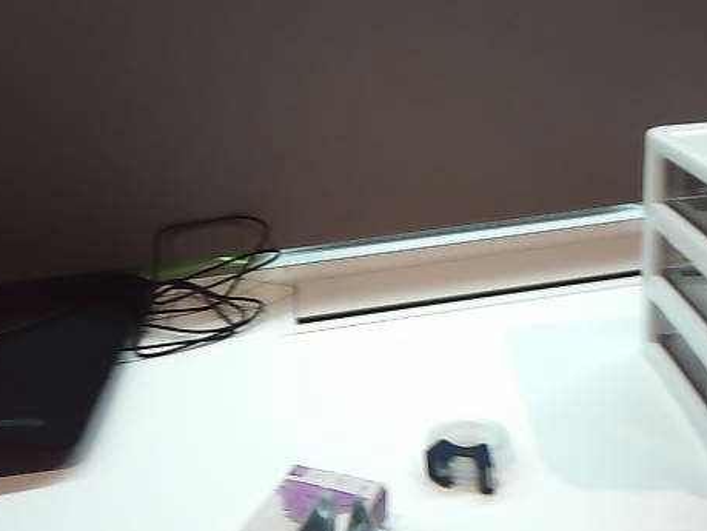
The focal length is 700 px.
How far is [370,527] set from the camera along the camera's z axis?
1.060 feet

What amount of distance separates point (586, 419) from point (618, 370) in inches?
2.54

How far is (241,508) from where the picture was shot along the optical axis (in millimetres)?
399

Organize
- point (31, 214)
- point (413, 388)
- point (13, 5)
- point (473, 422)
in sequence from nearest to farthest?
point (473, 422)
point (413, 388)
point (13, 5)
point (31, 214)

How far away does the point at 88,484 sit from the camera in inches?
17.30

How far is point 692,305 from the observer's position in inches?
15.72

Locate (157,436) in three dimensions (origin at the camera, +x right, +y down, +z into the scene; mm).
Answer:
(-128, 112, 476)

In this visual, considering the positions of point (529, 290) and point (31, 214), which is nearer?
point (529, 290)

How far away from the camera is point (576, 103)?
0.66 meters

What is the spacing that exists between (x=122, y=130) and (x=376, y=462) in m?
0.41

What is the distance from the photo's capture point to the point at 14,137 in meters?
0.65

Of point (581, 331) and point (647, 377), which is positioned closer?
point (647, 377)

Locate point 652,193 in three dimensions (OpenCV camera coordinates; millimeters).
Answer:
(193, -47, 439)

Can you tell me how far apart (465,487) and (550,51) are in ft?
1.41

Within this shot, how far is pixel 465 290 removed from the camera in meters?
0.62

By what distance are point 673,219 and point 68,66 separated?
1.685ft

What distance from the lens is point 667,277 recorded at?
0.44 m
